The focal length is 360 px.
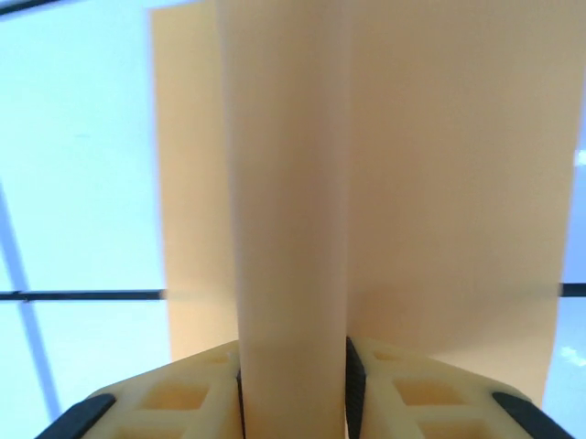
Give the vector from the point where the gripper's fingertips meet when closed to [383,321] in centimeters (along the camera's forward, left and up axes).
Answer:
(1.7, -2.6, 0.4)

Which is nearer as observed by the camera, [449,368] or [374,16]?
[449,368]

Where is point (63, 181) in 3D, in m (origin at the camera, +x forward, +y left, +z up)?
(0.127, 0.081, 0.015)

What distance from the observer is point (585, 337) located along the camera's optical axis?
99 millimetres

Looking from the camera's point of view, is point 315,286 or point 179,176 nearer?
point 315,286

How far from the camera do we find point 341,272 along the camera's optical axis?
0.222 ft

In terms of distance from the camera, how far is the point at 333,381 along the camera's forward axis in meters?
0.071

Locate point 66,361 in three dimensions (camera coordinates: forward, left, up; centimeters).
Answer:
(14.6, 9.2, -5.7)

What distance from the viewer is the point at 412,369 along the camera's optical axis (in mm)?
71

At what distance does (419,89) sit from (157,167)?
0.271 ft

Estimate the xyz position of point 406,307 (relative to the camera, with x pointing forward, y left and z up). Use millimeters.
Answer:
(108, -34, -25)

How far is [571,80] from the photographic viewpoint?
0.284ft

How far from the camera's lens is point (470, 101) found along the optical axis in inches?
3.64

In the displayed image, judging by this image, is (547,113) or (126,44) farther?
(126,44)

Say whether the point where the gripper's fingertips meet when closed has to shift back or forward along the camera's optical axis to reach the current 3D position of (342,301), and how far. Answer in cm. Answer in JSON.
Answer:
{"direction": "back", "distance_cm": 2.3}

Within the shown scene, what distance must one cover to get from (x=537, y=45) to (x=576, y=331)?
0.076 m

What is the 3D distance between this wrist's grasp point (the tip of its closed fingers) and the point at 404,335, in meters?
0.036

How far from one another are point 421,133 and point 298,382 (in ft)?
0.230

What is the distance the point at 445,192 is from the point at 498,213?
1.5cm

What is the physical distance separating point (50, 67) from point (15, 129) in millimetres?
27

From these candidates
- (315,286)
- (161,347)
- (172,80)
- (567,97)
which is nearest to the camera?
(315,286)

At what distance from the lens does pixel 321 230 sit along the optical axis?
0.206 feet

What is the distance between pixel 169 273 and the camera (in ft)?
0.410

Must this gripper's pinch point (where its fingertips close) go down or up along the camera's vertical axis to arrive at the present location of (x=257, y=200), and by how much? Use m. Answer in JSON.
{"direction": "up", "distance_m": 0.038}

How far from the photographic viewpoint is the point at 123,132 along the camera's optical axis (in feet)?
0.384

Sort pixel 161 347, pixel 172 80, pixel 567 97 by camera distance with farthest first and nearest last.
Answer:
pixel 161 347, pixel 172 80, pixel 567 97

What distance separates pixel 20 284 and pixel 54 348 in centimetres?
2.9
